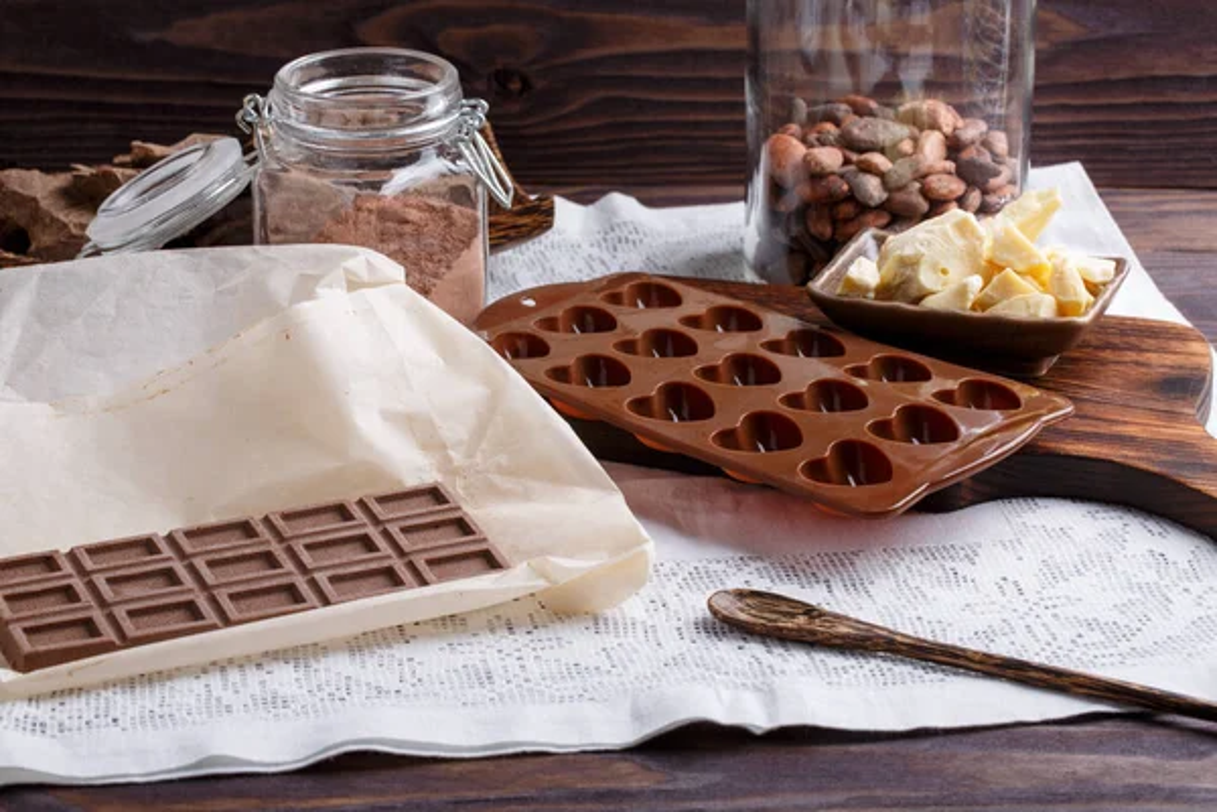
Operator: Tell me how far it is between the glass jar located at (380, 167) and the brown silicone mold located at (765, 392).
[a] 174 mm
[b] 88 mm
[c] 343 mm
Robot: [a]
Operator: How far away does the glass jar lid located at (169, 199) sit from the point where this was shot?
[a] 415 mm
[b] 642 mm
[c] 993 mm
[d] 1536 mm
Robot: [c]
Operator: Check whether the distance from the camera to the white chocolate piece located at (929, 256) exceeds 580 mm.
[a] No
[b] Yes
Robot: [b]
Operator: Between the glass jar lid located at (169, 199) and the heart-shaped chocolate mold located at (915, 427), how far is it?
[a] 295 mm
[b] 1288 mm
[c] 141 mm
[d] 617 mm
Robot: [a]
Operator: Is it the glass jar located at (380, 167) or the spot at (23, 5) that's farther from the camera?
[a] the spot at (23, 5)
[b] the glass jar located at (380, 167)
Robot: [a]
